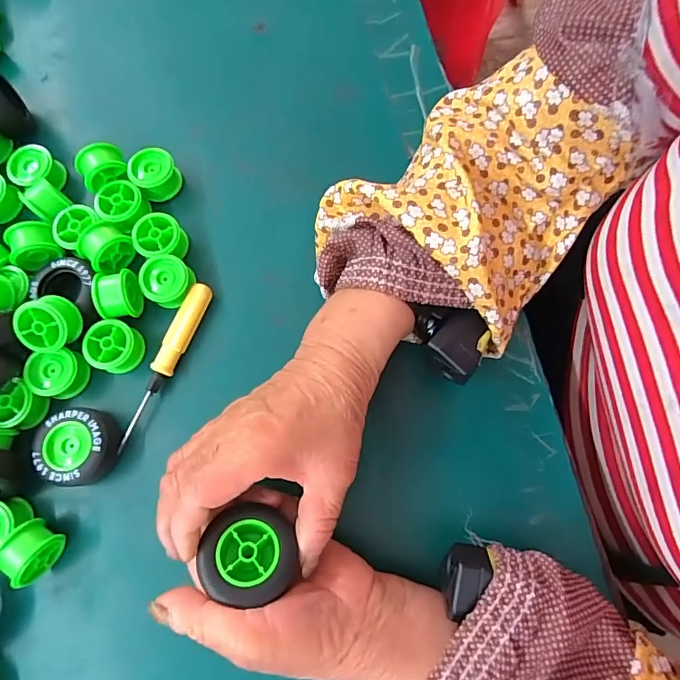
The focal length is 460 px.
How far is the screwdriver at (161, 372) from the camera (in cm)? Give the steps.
Opposite edges: (205, 284), (119, 455)
Physical size across the view ≈ 13.3 cm
Size in pixels = √((205 − 119)² + (455 − 284)²) = 191 px
Depth = focal length × physical size ÷ size in pixels = 460 × 13.3 ÷ 191 = 32.0 cm
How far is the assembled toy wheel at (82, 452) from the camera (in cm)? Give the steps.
Opposite edges: (31, 447), (118, 447)
Physical size across the view ≈ 5.8 cm
Size in pixels = 118 − 31 = 87 px
Depth = focal length × physical size ÷ size in pixels = 460 × 5.8 ÷ 87 = 30.7 cm
